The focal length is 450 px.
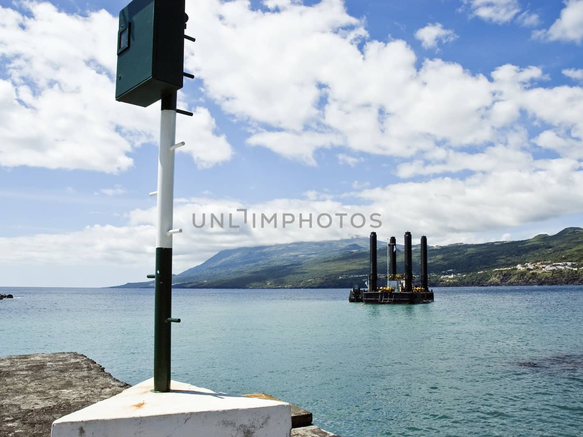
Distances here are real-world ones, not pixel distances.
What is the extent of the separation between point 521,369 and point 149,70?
22348mm

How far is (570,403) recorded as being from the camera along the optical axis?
1489 cm

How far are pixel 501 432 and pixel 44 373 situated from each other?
37.6 feet

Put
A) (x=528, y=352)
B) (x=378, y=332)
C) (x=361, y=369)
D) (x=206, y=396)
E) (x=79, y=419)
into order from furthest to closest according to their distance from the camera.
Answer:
(x=378, y=332) > (x=528, y=352) > (x=361, y=369) > (x=206, y=396) > (x=79, y=419)

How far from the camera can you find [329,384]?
18.2 m

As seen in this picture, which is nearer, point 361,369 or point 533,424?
point 533,424

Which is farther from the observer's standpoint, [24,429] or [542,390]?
[542,390]

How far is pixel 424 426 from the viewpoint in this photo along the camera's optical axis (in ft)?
42.4

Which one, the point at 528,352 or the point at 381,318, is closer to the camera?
the point at 528,352

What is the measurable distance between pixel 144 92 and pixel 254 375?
1864 cm

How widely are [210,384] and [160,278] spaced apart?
1669cm

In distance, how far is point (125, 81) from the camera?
14.7 ft

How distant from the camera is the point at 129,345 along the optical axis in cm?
3228

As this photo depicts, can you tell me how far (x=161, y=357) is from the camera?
4.19m

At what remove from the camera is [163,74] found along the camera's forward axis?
420cm

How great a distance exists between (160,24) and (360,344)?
29.9 meters

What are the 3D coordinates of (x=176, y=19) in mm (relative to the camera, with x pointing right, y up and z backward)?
(-1124, 1935, -4368)

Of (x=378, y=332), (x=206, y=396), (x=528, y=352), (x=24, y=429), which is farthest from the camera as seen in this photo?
(x=378, y=332)

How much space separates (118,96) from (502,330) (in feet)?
134

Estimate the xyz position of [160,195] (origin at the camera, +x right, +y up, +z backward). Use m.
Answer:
(-1.27, 0.22, -4.32)

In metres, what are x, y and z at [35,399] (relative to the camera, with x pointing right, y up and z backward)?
(-3.98, -2.81, -6.94)

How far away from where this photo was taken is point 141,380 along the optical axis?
19.2 metres

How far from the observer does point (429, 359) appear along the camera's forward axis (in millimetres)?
24808
